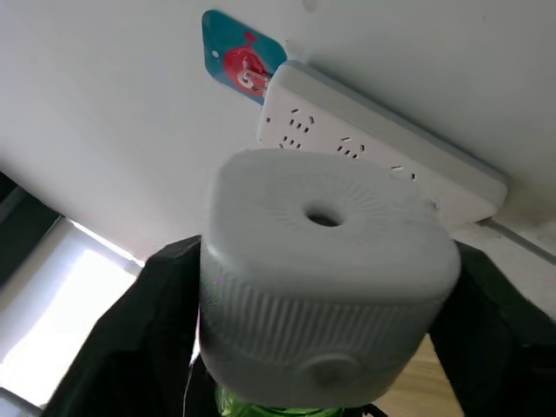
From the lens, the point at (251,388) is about 79mm away.
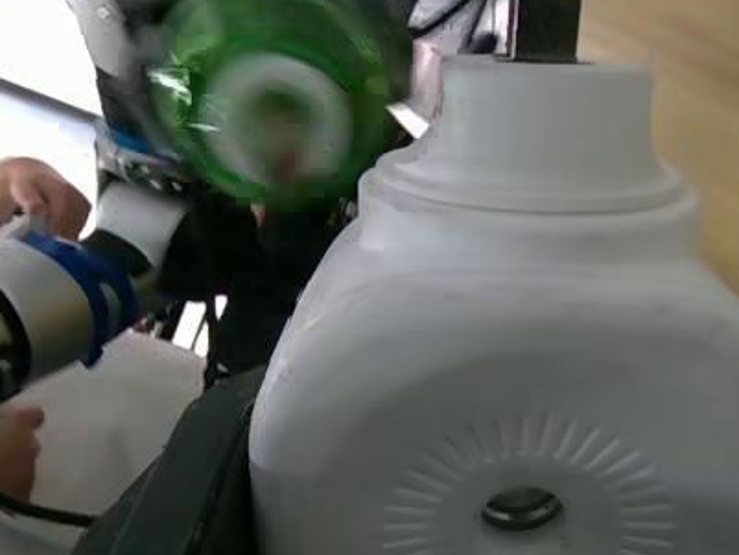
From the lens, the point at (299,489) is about 70mm away.
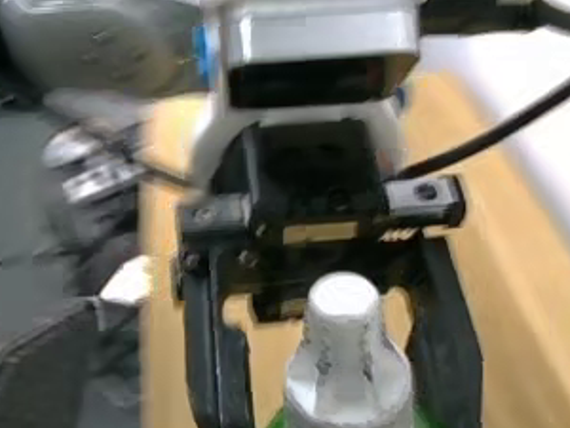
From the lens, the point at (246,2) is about 151mm away.
